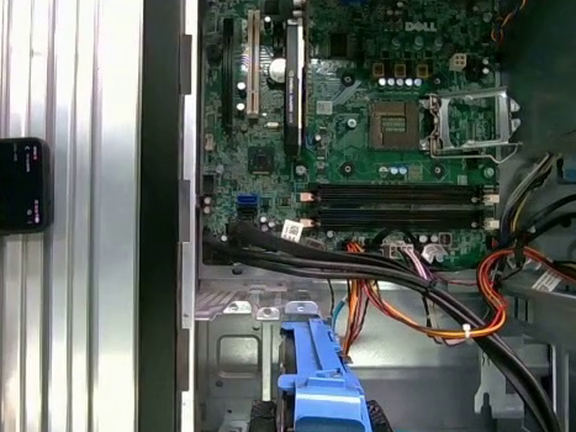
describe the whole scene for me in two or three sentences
an open computer case is seen from above, with a green dell motherboard at the top and black, red, orange and yellow cables running across the middle and right. a blue plastic part sits at the bottom, in the metal case area below the board. on the left there's a ridged silver metal surface with a dark phone-like device lying on it.
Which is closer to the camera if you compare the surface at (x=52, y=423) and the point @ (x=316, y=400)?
The point @ (x=316, y=400).
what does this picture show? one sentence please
it shows the inside of an opened desktop computer, with its motherboard, bundles of cables and a blue plastic part near the bottom.
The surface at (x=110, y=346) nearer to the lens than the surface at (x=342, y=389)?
Nope.
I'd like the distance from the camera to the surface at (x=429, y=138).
40.3 cm.
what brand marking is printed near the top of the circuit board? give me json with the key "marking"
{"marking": "DELL"}
